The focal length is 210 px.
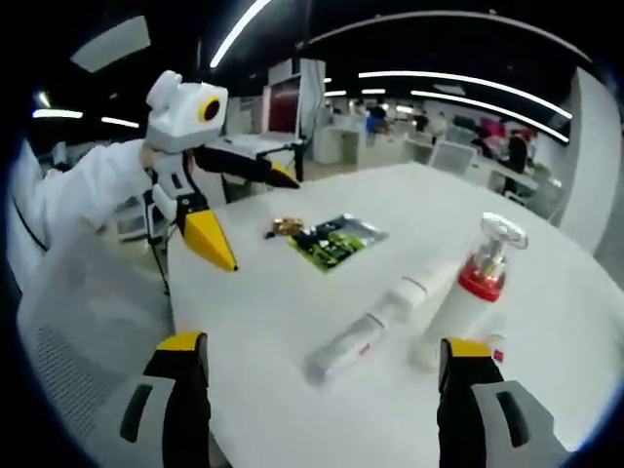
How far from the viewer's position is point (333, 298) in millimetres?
262

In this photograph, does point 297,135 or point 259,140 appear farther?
point 259,140

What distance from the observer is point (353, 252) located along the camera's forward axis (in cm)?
34.2

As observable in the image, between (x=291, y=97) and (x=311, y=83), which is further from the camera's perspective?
(x=311, y=83)

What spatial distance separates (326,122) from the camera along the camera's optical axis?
11.216 feet

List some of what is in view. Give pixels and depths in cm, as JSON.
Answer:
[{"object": "sachet", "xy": [336, 241], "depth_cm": 36.7}, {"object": "bottle", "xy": [466, 294], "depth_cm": 11.6}, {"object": "tubes", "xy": [349, 348], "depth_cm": 17.8}]

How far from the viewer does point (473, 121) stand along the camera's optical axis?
280.2 cm

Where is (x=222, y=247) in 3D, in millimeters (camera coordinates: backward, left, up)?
(-125, 67, -2)

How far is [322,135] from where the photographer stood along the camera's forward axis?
3.139 meters

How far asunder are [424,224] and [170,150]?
18.46 inches

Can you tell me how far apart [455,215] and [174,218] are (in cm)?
58.4

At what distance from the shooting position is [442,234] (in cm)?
39.2

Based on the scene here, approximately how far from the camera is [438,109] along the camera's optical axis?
3.214m

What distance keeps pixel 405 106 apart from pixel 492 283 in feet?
16.224

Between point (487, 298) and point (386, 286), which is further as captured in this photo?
point (386, 286)

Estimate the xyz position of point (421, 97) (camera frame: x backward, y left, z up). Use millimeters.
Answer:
(-3293, -2111, 3165)

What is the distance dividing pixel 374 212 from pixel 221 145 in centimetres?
36.2

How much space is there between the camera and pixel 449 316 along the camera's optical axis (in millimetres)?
132
